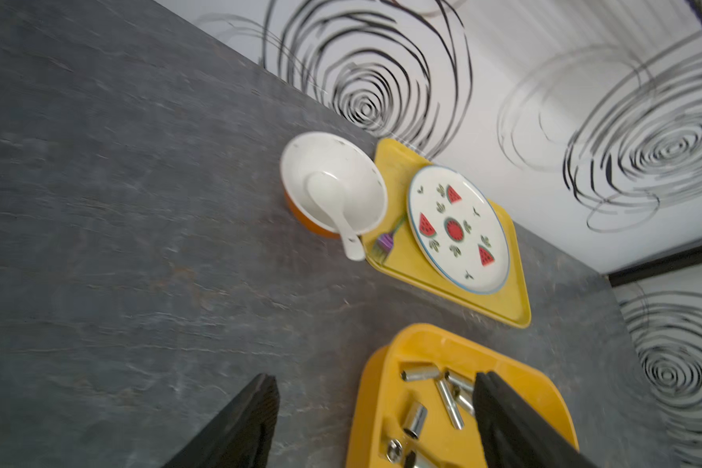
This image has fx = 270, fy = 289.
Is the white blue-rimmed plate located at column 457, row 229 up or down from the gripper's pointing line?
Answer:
down
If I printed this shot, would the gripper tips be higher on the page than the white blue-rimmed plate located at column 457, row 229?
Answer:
No
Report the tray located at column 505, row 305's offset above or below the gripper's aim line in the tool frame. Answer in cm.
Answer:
19.0 down
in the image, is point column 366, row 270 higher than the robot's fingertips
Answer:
Yes
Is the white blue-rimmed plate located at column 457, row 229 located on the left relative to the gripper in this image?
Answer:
No
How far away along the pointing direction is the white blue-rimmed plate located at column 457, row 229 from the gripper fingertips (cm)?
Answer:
31.4
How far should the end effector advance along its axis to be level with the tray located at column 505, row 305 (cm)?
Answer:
25.7
